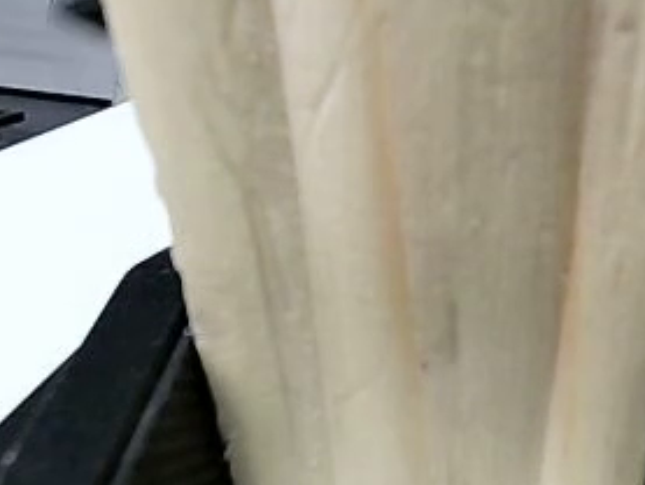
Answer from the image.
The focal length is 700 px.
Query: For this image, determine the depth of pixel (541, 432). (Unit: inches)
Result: Roughly 2.6 in.
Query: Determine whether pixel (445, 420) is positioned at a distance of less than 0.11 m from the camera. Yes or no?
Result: Yes.
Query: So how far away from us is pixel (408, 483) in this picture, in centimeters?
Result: Roughly 7.2 cm.
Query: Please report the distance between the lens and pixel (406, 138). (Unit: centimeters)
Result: Roughly 5.3 cm.
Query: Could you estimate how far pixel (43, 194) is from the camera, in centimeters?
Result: Roughly 62.0 cm.
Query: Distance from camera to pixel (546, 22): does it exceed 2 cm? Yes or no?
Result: Yes.
